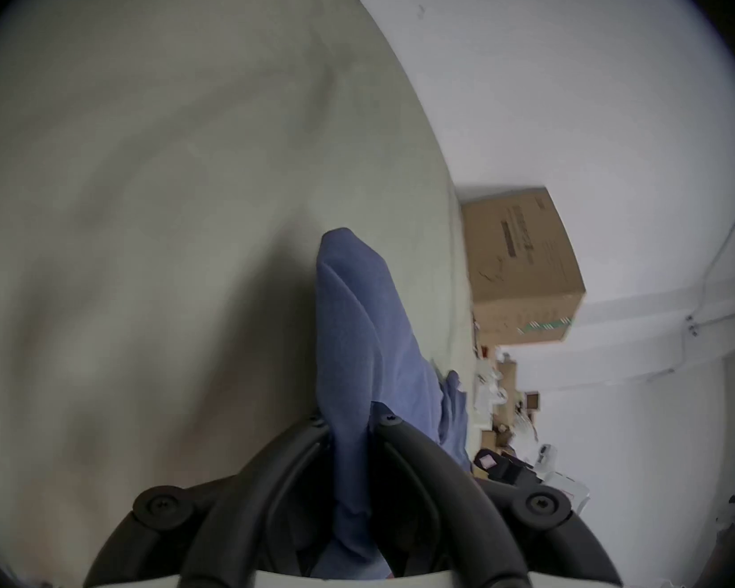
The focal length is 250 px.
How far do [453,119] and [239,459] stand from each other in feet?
3.889

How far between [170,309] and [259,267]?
52mm

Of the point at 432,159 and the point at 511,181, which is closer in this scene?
the point at 432,159

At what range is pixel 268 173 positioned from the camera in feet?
0.440

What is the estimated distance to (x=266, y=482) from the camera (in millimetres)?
52

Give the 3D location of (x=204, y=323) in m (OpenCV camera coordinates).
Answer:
(-0.069, 0.012, 0.093)

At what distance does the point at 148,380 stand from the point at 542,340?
4.835 ft

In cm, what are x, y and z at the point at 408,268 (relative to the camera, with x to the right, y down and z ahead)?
(5.3, -3.3, 32.5)

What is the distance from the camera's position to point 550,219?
95.1 cm

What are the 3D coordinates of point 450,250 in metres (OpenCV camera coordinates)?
(0.224, -0.117, 0.657)

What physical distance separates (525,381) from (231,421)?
10.016 ft

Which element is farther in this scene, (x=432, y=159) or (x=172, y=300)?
(x=432, y=159)

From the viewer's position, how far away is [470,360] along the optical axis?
793mm

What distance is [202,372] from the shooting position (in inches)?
3.46

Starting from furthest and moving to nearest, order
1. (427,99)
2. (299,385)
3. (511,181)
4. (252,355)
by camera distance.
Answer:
(511,181) → (427,99) → (299,385) → (252,355)

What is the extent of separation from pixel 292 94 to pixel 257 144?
77 millimetres

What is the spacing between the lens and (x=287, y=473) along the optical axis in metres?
0.058

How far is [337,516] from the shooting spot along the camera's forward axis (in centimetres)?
7.0

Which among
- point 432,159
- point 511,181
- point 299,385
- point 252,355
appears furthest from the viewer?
point 511,181

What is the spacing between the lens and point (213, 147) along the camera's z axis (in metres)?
0.100

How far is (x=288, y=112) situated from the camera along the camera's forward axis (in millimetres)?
153

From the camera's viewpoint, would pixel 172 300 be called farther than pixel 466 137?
No

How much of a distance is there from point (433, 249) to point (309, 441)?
444 mm
